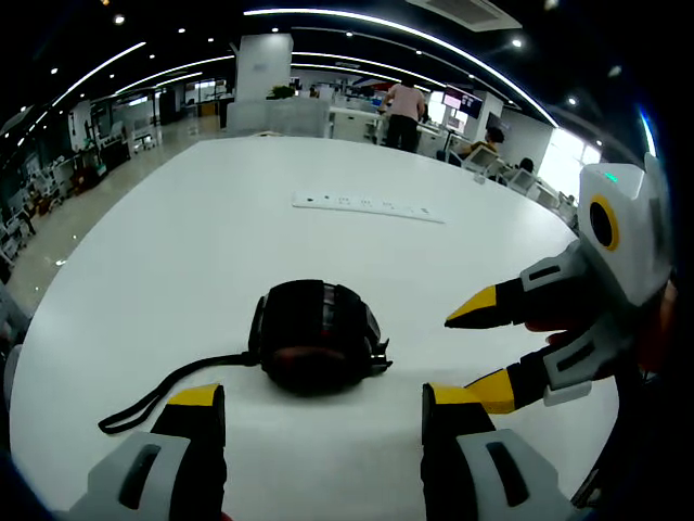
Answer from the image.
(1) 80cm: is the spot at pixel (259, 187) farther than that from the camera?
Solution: No
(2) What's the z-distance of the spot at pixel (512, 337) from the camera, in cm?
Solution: 23.7cm
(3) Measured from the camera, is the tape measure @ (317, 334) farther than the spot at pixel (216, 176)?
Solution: No
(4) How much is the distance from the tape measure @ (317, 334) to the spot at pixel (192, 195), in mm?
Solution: 415mm
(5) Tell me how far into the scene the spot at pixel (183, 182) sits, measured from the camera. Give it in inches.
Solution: 16.6in
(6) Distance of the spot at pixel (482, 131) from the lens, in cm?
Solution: 266.6cm
